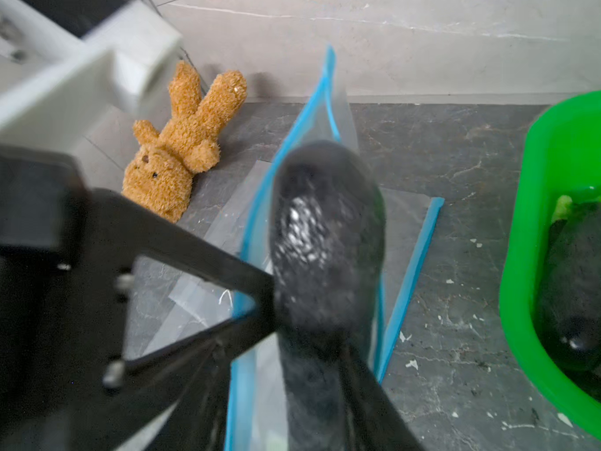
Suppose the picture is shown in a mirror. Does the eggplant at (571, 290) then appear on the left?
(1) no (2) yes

(2)

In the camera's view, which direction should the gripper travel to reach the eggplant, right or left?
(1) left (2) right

(2)

